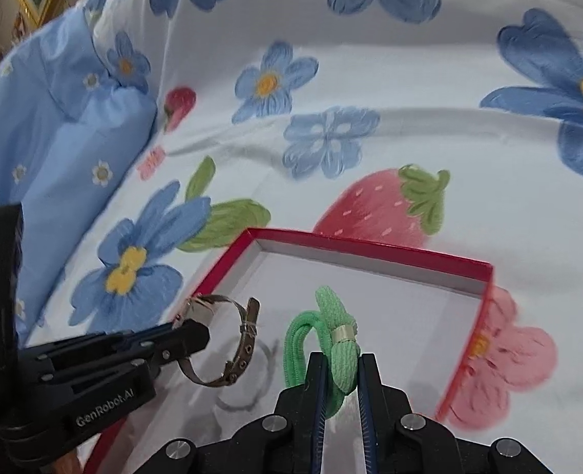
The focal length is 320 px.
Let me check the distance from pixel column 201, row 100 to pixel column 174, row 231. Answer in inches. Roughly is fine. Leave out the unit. 11
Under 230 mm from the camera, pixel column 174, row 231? nope
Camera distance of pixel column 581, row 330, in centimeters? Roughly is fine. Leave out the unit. 11
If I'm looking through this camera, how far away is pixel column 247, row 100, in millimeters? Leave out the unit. 437
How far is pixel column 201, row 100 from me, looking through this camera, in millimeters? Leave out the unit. 519
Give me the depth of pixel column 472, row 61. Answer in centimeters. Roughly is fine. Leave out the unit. 27
